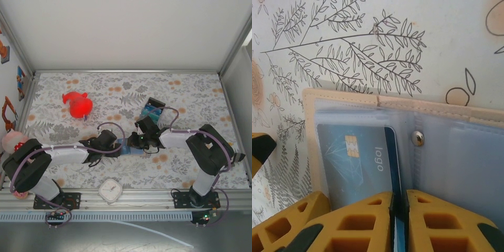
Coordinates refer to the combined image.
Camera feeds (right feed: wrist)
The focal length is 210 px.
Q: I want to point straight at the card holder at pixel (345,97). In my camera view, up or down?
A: Up
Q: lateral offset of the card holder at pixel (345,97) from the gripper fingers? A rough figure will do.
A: Left 3 cm
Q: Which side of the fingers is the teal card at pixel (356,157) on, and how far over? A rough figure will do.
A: Left 2 cm
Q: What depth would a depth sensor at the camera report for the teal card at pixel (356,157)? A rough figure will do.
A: 10 cm
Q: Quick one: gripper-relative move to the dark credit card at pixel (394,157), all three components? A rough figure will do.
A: Left 0 cm, up 2 cm, forward 1 cm
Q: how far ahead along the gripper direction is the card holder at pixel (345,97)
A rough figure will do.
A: 4 cm
